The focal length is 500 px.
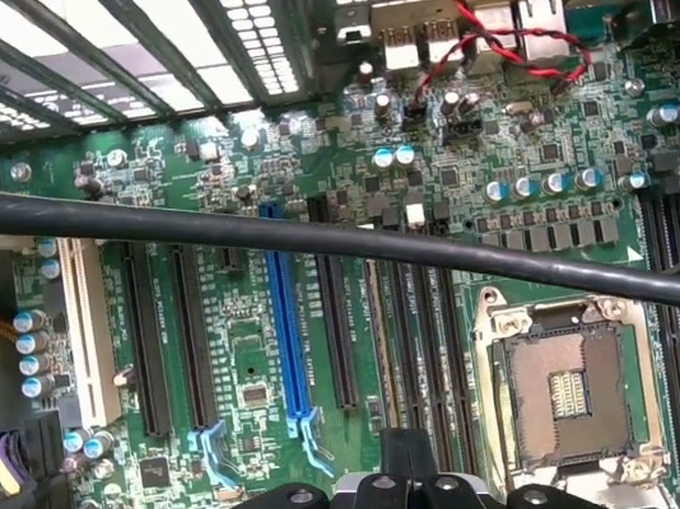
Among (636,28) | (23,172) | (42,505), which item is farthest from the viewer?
(23,172)

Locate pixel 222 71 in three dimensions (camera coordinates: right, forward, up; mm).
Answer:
(-43, 184, 66)

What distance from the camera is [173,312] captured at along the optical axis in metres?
0.217

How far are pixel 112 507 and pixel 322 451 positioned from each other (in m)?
0.094

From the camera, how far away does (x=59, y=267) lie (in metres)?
0.214

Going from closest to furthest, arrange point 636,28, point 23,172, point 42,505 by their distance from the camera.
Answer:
point 42,505, point 636,28, point 23,172

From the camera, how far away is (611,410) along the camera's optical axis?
21.1 centimetres

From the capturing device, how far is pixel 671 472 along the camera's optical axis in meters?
0.212

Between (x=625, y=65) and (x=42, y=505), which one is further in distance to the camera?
(x=625, y=65)

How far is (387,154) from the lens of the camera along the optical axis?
0.691 feet

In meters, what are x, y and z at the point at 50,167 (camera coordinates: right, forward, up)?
(-0.126, 0.224, 0.038)

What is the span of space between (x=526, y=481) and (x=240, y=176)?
0.181 meters

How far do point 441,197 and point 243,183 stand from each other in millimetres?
86

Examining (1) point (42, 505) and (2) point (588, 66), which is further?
(2) point (588, 66)

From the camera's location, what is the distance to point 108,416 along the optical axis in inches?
8.21

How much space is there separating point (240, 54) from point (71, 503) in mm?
200

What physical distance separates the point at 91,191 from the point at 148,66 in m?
0.070

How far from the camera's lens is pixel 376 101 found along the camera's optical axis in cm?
20.7

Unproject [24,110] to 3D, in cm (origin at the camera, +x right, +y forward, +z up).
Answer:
(-11.8, 19.3, 5.4)

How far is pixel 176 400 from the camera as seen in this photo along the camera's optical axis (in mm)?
220

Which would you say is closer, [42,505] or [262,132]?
[42,505]

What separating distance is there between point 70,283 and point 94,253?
0.053 ft

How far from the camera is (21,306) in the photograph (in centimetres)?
22.3
